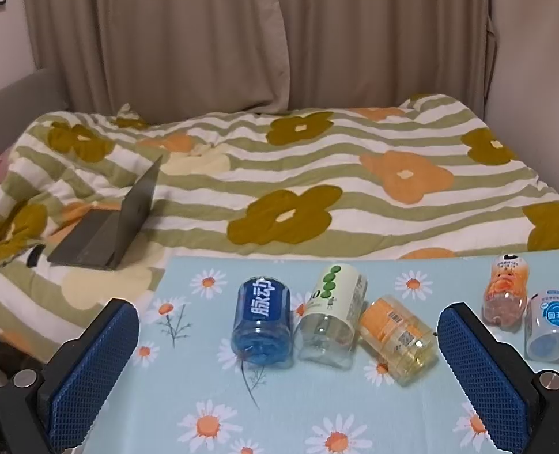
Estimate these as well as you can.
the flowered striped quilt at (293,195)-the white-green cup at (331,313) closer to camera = white-green cup
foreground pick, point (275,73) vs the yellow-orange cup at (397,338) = yellow-orange cup at (397,338)
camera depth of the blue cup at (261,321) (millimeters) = 367
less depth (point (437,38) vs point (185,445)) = point (185,445)
